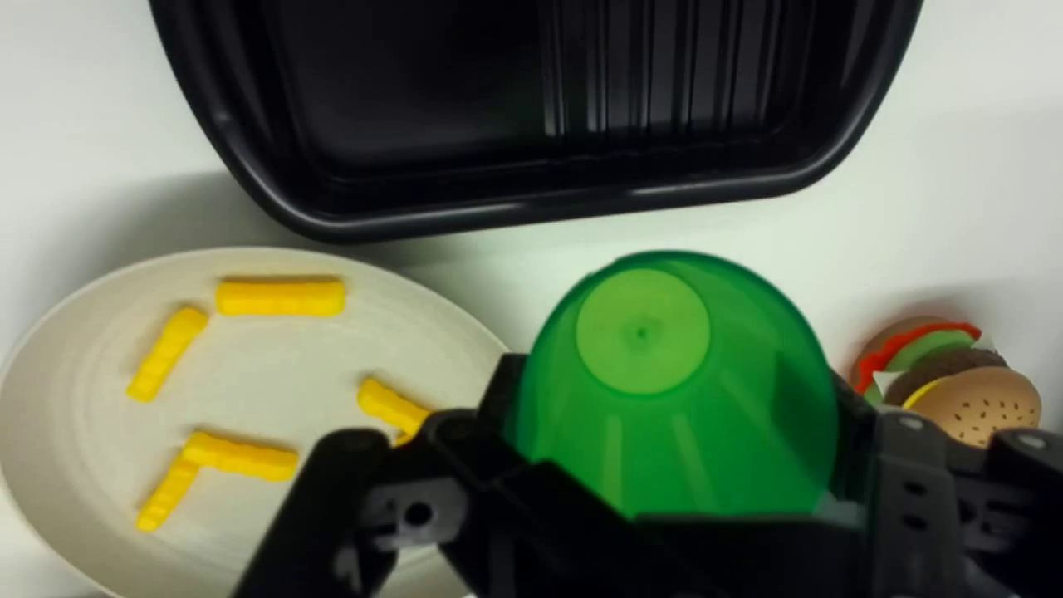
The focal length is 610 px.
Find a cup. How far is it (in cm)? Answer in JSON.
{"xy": [664, 449], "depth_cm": 16.0}
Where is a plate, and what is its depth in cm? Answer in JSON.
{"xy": [282, 370], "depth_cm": 29.3}
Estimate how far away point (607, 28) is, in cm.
22.5
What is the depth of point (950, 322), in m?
0.311
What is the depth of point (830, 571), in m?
0.084
